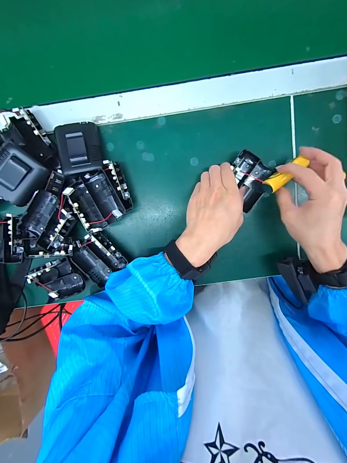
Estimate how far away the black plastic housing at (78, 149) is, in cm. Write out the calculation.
Opposite edges: (76, 122), (86, 172)
Actual span ≈ 7.9 cm
Span in the image = √((86 - 76)² + (172 - 122)²) = 51 px
Focal length ≈ 200 px
Depth = focal length × actual span / span in the image = 200 × 7.9 / 51 = 31.0 cm
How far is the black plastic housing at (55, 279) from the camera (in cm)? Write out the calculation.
Opposite edges: (27, 283), (72, 266)
Actual span ≈ 8.4 cm
Span in the image = √((72 - 27)² + (283 - 266)²) = 48 px
Depth = focal length × actual span / span in the image = 200 × 8.4 / 48 = 35.0 cm
